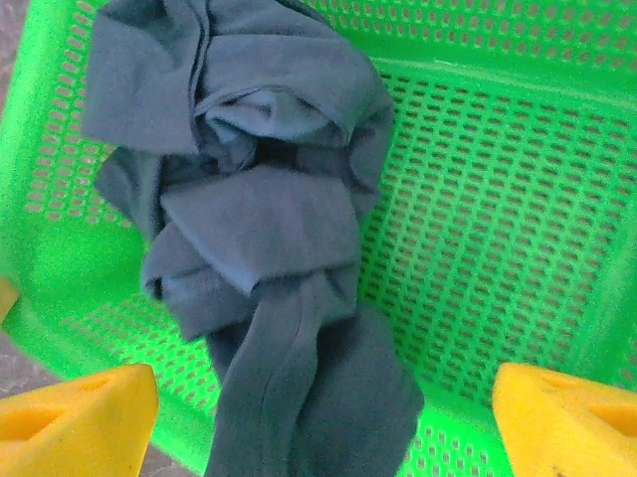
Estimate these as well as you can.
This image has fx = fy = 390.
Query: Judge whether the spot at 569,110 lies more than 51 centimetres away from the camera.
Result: no
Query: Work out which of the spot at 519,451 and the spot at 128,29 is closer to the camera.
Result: the spot at 519,451
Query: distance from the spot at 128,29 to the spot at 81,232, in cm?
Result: roughly 13.0 centimetres
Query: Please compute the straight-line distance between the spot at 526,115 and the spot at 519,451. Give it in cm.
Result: roughly 18.8 centimetres
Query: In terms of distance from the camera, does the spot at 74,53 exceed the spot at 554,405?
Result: yes
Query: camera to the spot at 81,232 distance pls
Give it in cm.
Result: roughly 25.2 centimetres
